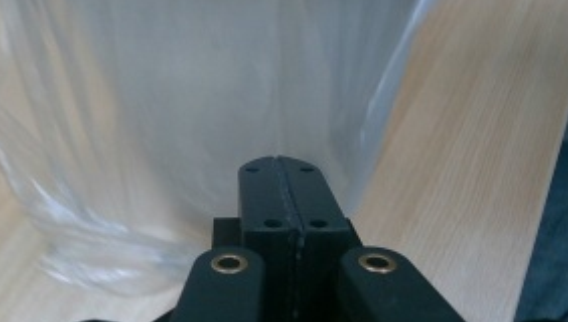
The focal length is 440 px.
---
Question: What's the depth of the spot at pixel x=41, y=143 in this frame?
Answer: 262 mm

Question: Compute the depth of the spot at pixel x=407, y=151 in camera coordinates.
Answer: 258 mm

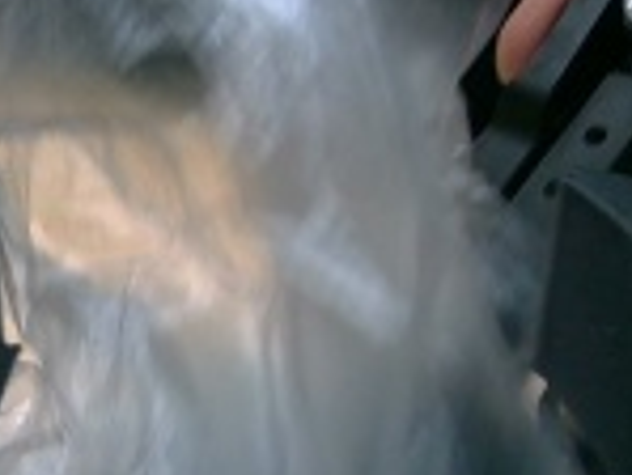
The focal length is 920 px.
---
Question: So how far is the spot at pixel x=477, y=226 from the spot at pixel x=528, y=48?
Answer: 35 mm

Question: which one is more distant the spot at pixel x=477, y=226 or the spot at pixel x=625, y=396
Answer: the spot at pixel x=477, y=226

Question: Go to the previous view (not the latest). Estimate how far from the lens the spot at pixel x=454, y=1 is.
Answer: 354 mm

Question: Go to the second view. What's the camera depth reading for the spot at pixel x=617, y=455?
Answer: 98 mm

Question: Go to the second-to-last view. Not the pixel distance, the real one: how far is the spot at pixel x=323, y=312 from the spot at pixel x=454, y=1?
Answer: 327 mm

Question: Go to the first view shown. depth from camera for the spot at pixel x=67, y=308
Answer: 197 mm

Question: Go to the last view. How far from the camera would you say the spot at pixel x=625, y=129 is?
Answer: 148 mm

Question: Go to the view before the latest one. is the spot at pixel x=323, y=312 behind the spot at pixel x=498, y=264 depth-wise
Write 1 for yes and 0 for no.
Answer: 0

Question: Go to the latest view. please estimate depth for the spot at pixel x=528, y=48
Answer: 165 mm

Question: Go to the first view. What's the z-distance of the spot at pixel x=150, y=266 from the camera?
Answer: 212 mm

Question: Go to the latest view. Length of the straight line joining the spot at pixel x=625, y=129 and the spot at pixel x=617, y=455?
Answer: 66 mm

